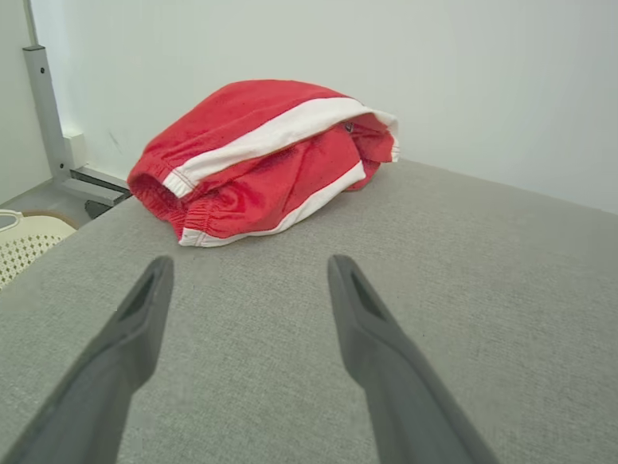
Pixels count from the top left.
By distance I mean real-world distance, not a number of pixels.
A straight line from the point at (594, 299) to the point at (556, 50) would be 44cm long.
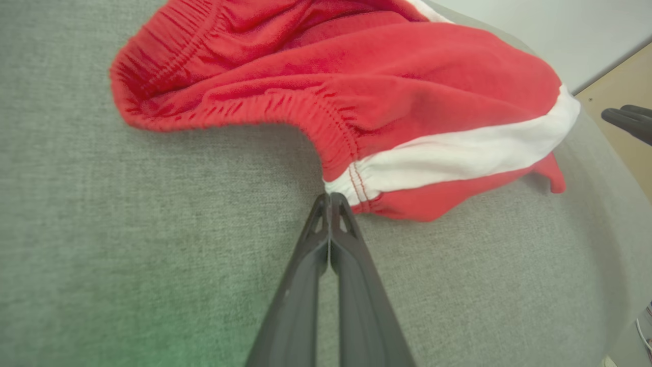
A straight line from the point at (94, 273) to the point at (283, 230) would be 7cm long.
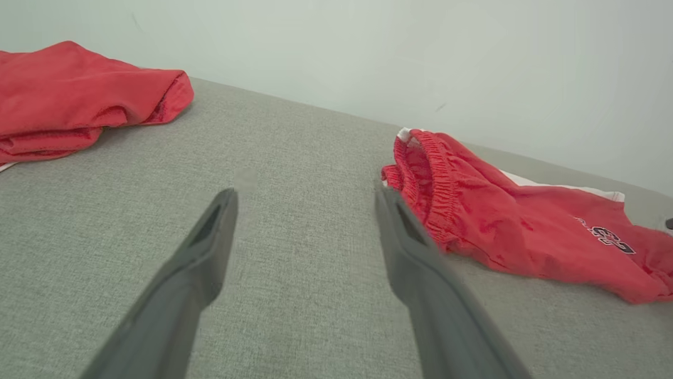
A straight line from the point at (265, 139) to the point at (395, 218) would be 30cm long.
